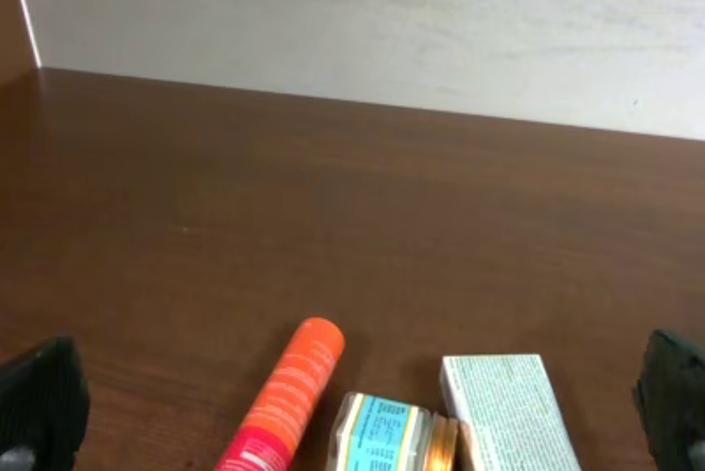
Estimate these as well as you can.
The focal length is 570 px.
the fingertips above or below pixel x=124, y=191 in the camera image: below
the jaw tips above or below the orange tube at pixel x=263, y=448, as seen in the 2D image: above
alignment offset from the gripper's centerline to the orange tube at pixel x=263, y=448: left by 1.7 inches, then down by 5.6 inches
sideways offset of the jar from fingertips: right by 0.4 inches
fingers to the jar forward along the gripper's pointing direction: 3.6 inches
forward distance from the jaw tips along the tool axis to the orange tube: 3.6 inches
